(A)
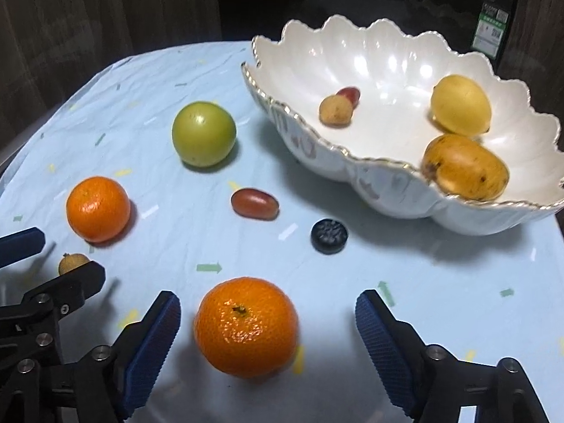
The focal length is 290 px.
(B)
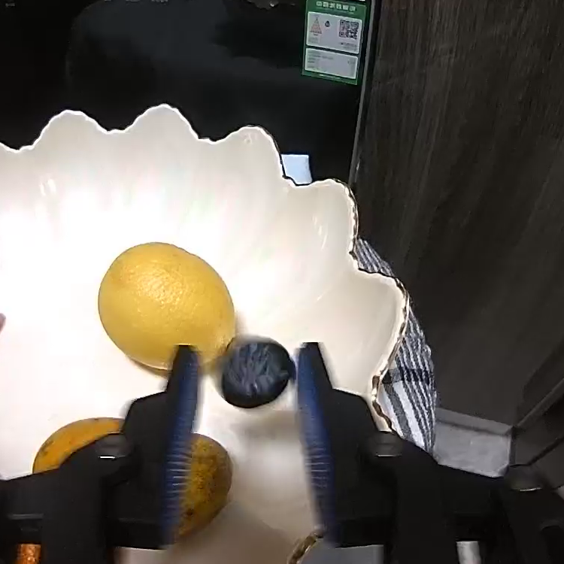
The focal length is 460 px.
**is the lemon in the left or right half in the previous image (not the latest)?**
Right

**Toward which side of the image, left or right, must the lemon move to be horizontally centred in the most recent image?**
Right

